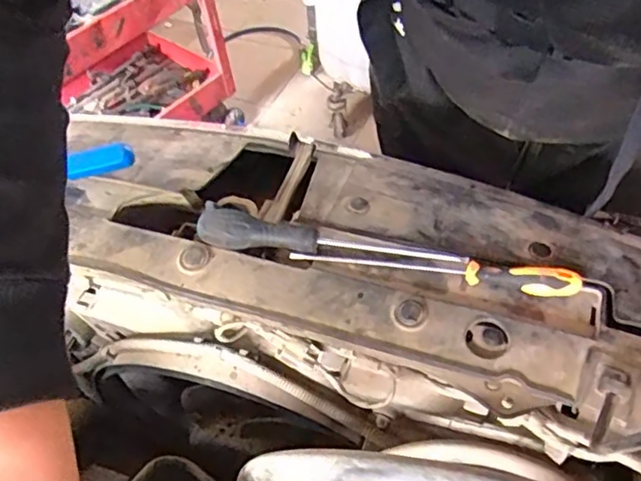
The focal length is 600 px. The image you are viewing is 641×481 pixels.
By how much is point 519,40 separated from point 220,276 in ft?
0.957

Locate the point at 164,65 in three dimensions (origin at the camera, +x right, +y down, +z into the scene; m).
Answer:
(-0.448, -0.499, 1.720)

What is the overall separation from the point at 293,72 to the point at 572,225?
1.513 metres

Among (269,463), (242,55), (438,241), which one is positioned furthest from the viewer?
(242,55)

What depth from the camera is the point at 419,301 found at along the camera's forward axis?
18.61 inches

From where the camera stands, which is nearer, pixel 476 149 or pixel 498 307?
pixel 498 307

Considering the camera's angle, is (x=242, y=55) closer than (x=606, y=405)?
No

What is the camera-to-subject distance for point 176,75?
175.2 cm

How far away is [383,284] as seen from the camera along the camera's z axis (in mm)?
488

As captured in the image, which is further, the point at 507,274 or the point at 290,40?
the point at 290,40

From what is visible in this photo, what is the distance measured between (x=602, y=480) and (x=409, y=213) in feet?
1.069

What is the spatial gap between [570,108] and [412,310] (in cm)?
19.2

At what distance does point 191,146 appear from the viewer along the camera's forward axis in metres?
0.618

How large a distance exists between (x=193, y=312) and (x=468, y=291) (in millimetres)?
235

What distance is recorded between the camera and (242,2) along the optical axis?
2.173 metres

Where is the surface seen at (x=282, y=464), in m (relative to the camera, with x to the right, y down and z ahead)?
(-0.027, 0.161, 0.434)

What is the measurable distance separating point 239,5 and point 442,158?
1696 mm

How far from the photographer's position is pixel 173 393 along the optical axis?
676 mm

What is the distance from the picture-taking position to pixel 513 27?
0.391 m

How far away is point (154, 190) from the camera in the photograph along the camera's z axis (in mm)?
575

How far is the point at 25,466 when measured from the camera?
9.08 inches

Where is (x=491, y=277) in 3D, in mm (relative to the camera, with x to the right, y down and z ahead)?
(134, 29, 472)

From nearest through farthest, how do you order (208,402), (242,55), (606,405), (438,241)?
1. (606,405)
2. (438,241)
3. (208,402)
4. (242,55)
